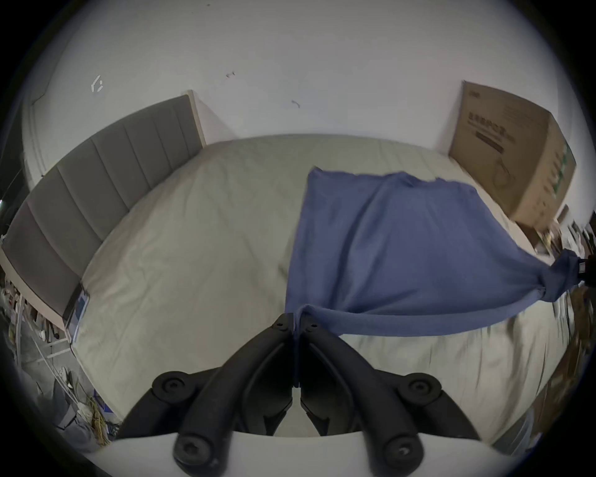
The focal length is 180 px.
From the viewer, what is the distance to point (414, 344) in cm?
17.2

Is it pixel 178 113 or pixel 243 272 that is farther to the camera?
pixel 178 113

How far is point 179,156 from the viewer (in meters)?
0.696

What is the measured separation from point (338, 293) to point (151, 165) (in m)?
0.842

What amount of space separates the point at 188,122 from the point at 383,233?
1.054m

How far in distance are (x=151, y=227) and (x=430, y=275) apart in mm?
647

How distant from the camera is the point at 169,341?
186mm

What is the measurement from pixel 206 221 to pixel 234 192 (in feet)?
0.391

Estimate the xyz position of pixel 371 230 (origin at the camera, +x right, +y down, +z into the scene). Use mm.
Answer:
(131, -15, 300)

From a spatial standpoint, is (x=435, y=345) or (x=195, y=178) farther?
(x=195, y=178)

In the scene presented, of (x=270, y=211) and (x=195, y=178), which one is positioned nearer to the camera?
(x=270, y=211)

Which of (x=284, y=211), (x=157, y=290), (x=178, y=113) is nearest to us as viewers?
(x=157, y=290)

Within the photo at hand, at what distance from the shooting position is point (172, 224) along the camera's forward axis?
0.366 m

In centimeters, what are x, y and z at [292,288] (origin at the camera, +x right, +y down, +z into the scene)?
(-0.8, 6.6, 23.2)

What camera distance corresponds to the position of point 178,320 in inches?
8.30

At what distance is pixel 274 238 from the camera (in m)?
0.314

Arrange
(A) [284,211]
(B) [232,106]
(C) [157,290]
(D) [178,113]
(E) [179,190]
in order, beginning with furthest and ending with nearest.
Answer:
(B) [232,106], (D) [178,113], (E) [179,190], (A) [284,211], (C) [157,290]

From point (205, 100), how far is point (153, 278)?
100.2 centimetres

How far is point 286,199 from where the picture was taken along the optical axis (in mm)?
395

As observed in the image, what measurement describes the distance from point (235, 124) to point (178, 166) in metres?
0.397

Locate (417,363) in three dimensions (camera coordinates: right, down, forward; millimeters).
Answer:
(152, 158, 154)

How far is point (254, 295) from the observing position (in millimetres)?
240

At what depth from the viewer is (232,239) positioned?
319 millimetres
